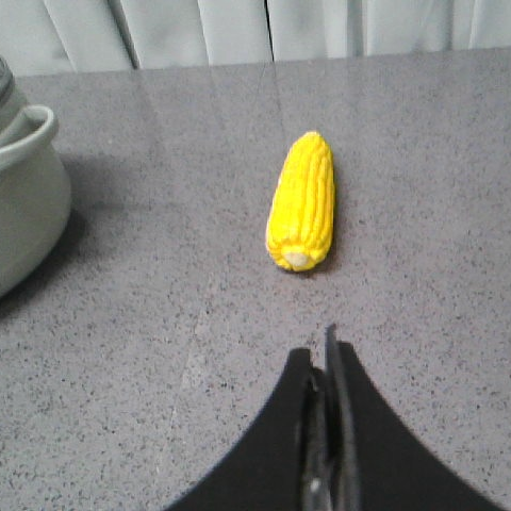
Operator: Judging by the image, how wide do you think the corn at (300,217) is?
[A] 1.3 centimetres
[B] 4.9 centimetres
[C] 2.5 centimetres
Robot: B
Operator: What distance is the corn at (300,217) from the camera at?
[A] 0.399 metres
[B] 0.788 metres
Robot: A
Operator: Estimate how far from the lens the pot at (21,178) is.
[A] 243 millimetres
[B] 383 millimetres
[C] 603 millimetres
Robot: B
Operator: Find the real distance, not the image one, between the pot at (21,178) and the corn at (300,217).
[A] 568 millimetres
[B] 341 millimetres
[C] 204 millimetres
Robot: C
